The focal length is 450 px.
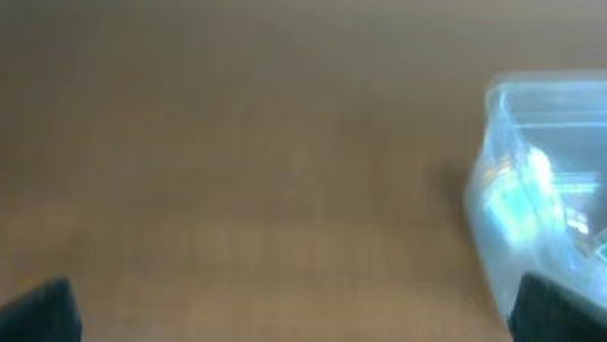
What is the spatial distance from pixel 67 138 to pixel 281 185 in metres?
0.182

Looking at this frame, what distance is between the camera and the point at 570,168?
13.25 inches

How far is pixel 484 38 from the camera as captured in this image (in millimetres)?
476

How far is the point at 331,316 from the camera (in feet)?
0.928

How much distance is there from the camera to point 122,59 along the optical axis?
0.433 meters

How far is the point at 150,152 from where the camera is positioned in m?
0.360

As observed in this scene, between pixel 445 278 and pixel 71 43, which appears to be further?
pixel 71 43

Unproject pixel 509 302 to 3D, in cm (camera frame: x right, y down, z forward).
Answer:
(12.9, 8.2, 28.9)

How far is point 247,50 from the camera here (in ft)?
1.470

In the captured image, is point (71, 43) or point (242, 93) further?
point (71, 43)

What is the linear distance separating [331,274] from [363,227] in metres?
0.043

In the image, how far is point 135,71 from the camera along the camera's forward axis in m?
0.422

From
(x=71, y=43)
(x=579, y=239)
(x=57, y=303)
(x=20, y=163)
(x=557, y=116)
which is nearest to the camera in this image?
(x=57, y=303)

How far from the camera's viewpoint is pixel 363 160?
1.189 ft

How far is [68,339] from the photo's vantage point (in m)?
0.094

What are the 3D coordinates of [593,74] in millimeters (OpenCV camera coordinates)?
(290, -97, 444)

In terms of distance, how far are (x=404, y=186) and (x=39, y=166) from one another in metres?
0.283

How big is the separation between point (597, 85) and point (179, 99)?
0.319 meters

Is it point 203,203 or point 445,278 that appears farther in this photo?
point 203,203

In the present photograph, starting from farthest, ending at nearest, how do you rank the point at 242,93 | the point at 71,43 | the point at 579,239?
the point at 71,43
the point at 242,93
the point at 579,239

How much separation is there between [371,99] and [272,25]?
0.148 metres

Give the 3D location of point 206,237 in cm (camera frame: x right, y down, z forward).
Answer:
(-6.7, 4.5, 31.4)

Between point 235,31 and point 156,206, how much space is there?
0.225 meters
